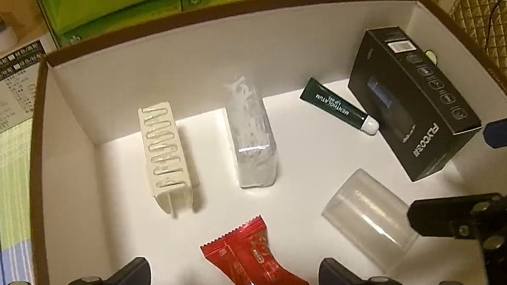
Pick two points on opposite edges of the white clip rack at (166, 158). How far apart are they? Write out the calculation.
Real size ~ 2.9 cm
Edges: (146, 163), (184, 154)
Size in the image = sqrt((184 - 146)**2 + (163 - 154)**2) = 39 px
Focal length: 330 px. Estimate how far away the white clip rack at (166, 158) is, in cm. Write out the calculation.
Distance from the camera = focal length * real size / size in the image = 330 * 2.9 / 39 = 24.5 cm
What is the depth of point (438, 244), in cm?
24.3
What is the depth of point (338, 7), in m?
0.241
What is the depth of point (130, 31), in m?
0.208
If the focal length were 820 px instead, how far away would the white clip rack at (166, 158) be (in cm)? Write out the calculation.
Distance from the camera = focal length * real size / size in the image = 820 * 2.9 / 39 = 61.0 cm
